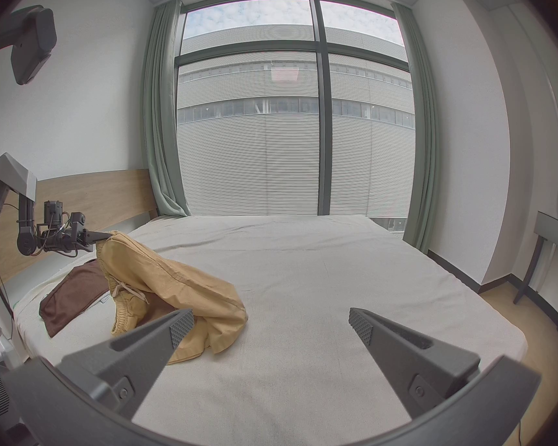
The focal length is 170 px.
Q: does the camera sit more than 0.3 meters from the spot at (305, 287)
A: Yes
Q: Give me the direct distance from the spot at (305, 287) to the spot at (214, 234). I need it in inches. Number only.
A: 26.9
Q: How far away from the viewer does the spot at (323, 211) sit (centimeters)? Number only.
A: 148.1
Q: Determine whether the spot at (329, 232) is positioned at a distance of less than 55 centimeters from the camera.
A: No
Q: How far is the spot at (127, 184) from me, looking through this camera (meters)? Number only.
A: 1.028
